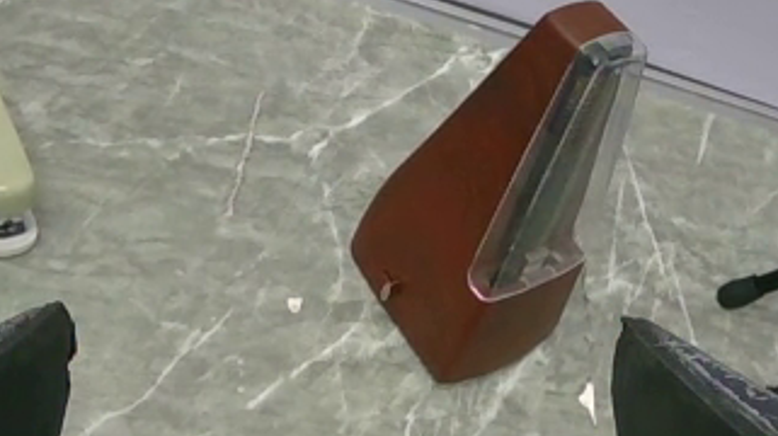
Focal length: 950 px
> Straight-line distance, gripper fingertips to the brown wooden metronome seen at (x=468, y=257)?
About 32.9 centimetres straight-line.
